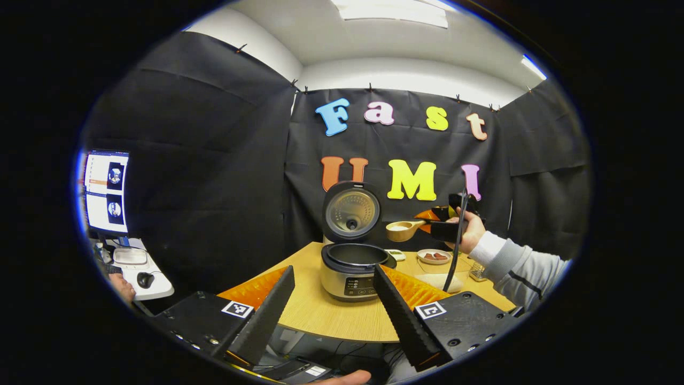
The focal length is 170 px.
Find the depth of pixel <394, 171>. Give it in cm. 109.0 centimetres.
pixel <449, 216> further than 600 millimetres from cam No.
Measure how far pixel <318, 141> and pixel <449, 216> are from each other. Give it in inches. 40.6 inches.
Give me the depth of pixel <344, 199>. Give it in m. 0.573 metres.
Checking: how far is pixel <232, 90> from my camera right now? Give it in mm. 620 millimetres.
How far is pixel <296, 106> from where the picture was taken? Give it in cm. 113.9 centimetres.
